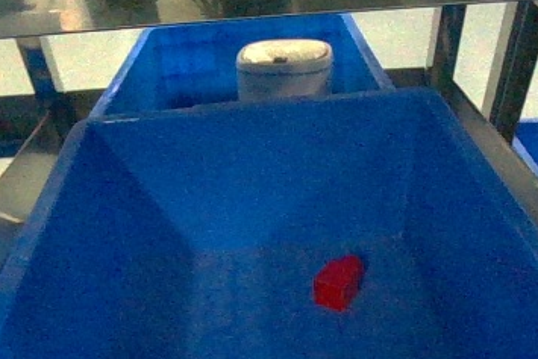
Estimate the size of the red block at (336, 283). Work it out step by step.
Physical size ≈ 5.9 cm
Opposite edges: (328, 309), (346, 255)
Size in the image = √((346 − 328)² + (309 − 255)²) = 57 px
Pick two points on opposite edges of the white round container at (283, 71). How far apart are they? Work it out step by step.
Physical size ≈ 12.9 cm
Opposite edges: (237, 71), (331, 71)
Size in the image = 331 − 237 = 94 px
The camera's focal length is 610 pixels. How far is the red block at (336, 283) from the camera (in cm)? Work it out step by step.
Distance = focal length × physical size ÷ size in the image = 610 × 5.9 ÷ 57 = 63.1 cm
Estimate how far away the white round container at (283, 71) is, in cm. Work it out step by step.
Distance = focal length × physical size ÷ size in the image = 610 × 12.9 ÷ 94 = 83.7 cm
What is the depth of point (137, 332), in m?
0.598
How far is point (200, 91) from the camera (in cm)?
101.6
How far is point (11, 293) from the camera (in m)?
0.385
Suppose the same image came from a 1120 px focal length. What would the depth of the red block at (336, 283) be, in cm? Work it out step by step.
Distance = focal length × physical size ÷ size in the image = 1120 × 5.9 ÷ 57 = 115.9 cm
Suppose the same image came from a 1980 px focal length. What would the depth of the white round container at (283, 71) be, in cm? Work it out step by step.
Distance = focal length × physical size ÷ size in the image = 1980 × 12.9 ÷ 94 = 271.7 cm
